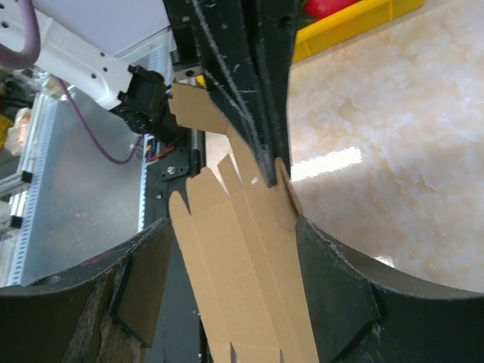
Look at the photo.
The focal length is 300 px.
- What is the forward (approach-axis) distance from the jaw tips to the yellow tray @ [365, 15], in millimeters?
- 374 mm.
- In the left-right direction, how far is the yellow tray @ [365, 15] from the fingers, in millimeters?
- Right: 182 mm.
